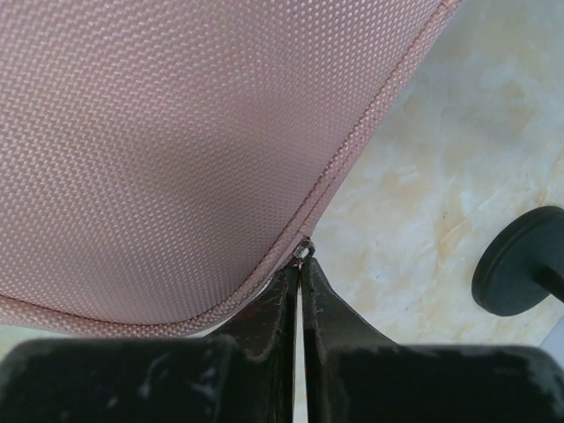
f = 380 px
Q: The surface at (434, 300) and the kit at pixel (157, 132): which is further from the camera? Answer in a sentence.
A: For the surface at (434, 300) versus the kit at pixel (157, 132), the deeper object is the surface at (434, 300).
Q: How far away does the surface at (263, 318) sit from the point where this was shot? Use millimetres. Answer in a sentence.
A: The z-distance from the camera to the surface at (263, 318) is 88 millimeters.
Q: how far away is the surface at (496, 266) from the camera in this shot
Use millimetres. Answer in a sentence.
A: Along the camera's viewing axis, the surface at (496, 266) is 295 millimeters out.
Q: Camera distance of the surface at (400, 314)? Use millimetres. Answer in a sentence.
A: The range from the camera to the surface at (400, 314) is 304 millimeters.
